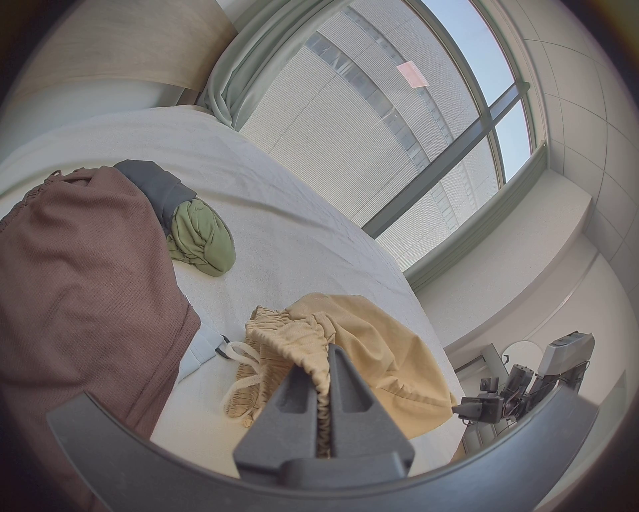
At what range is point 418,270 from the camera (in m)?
1.738

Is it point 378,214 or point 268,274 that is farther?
point 378,214

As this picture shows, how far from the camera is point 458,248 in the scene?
160.9 cm

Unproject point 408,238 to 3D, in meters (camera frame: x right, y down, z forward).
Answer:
(0.892, -0.181, 1.604)

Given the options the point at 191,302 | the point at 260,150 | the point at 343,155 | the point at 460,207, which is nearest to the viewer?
the point at 191,302

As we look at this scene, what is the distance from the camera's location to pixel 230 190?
0.394 m

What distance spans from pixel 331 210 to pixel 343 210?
0.420m

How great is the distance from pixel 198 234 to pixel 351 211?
54.04 inches

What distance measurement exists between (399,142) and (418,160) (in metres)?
0.253

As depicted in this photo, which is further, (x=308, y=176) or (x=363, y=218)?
(x=363, y=218)

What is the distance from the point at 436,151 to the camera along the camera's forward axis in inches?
46.24

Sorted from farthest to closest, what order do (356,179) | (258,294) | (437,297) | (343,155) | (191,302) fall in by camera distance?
1. (437,297)
2. (356,179)
3. (343,155)
4. (258,294)
5. (191,302)

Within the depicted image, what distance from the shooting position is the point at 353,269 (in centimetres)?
63.1

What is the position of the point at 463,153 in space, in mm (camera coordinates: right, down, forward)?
(1220, -864, 1048)

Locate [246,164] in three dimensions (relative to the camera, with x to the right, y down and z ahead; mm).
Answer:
(-276, -350, 583)

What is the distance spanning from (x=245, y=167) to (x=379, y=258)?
3.137ft

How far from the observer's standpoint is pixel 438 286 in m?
1.813

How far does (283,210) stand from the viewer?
0.528 metres

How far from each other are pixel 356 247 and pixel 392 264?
0.665 metres

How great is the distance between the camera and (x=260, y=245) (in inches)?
13.95

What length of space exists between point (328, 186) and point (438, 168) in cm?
95.5

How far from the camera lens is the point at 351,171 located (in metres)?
1.232

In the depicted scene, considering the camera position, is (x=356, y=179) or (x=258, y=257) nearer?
(x=258, y=257)
